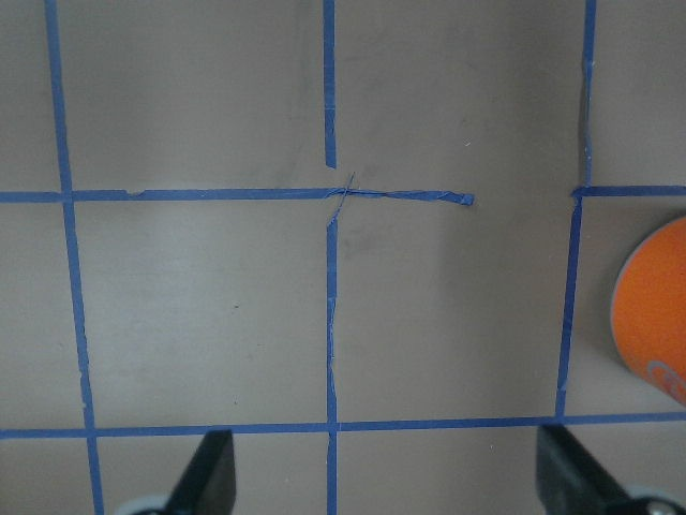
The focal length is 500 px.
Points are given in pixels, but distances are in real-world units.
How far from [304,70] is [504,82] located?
18.1cm

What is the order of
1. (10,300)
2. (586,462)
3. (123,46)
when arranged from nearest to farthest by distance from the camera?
1. (586,462)
2. (123,46)
3. (10,300)

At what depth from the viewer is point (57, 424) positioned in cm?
49.6

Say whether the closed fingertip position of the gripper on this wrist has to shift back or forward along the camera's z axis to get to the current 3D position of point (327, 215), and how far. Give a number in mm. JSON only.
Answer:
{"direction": "forward", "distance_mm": 307}

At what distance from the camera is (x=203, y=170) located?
456 millimetres

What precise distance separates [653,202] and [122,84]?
505mm

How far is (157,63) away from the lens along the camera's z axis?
0.438 m

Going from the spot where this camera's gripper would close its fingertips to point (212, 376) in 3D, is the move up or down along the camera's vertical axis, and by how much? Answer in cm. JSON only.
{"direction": "down", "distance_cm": 5.8}

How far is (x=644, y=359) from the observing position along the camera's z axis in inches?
17.46

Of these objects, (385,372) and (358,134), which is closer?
(358,134)

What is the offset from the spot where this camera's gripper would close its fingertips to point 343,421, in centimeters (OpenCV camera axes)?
(-1.3, 10.7, 34.6)

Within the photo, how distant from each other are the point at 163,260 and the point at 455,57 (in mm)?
326

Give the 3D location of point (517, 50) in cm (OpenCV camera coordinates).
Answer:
(15.5, -18.8, 44.8)

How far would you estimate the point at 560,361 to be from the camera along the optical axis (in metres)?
0.504

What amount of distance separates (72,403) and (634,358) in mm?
542

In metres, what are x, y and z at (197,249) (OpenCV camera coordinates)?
(-0.138, -0.009, 0.469)

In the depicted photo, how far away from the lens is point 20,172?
17.72 inches

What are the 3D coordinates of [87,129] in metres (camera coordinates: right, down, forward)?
(-0.230, -0.117, 0.445)

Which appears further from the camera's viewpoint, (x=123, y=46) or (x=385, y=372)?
(x=385, y=372)

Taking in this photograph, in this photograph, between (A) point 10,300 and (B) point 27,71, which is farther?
(A) point 10,300

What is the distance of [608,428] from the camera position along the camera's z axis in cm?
52.0

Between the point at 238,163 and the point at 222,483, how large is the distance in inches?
14.25

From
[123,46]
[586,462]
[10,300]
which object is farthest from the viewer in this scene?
[10,300]

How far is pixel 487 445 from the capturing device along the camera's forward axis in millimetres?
518

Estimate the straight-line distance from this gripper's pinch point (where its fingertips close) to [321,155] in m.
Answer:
0.336

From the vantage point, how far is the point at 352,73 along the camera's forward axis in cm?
44.6

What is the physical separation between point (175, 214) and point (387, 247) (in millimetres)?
201
